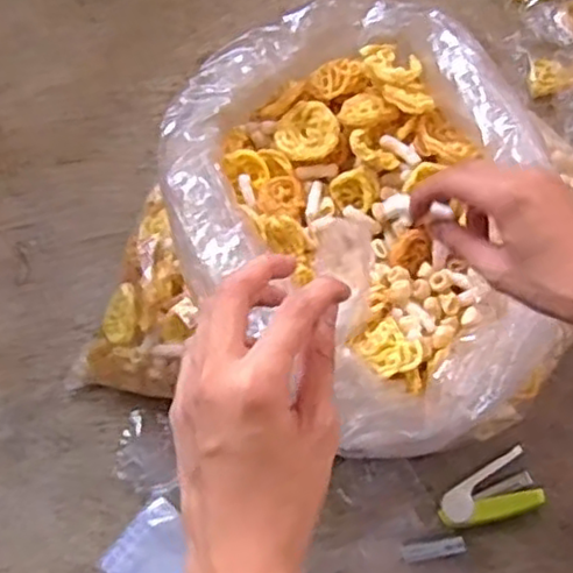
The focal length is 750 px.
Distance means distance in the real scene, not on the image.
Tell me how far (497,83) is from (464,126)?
0.142ft

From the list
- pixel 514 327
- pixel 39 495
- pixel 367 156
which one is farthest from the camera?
pixel 39 495

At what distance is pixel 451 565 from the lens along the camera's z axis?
650 mm

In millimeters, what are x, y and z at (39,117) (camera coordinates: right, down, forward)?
(-253, -177, 784)

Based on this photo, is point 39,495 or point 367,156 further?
point 39,495

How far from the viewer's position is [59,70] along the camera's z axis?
2.600 feet

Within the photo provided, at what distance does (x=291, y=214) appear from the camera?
0.624 m

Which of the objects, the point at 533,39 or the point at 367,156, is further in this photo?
the point at 533,39

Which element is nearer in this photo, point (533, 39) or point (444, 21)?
point (444, 21)

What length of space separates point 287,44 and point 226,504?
0.413m

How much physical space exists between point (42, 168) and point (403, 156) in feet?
1.235

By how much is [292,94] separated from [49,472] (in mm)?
394

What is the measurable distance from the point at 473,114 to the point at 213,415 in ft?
1.146

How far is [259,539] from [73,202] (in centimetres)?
50.5

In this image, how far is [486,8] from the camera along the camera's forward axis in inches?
28.87

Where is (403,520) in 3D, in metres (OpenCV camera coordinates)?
(0.101, 0.195, 0.659)

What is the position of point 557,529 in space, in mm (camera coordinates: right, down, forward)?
(228, 202, 642)

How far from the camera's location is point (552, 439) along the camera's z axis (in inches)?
25.89

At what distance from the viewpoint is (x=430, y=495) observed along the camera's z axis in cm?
65.8

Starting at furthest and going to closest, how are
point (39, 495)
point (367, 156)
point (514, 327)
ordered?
point (39, 495)
point (367, 156)
point (514, 327)

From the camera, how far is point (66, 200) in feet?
2.503

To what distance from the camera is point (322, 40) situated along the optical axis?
2.095ft

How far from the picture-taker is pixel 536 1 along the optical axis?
0.723m
